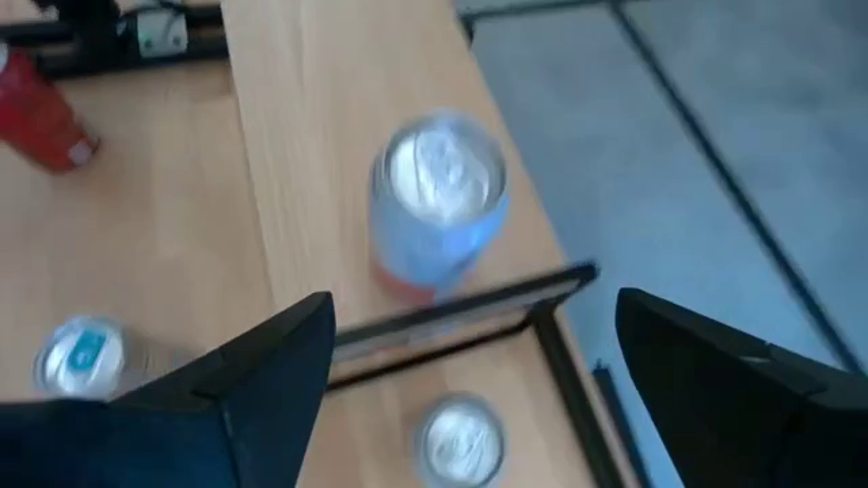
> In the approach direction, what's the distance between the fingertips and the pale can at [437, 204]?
Approximately 3.2 inches
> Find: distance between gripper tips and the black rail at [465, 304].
Approximately 5.9 inches
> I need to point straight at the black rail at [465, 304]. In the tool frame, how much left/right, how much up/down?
Right: 0.3 inches, down: 2.7 inches
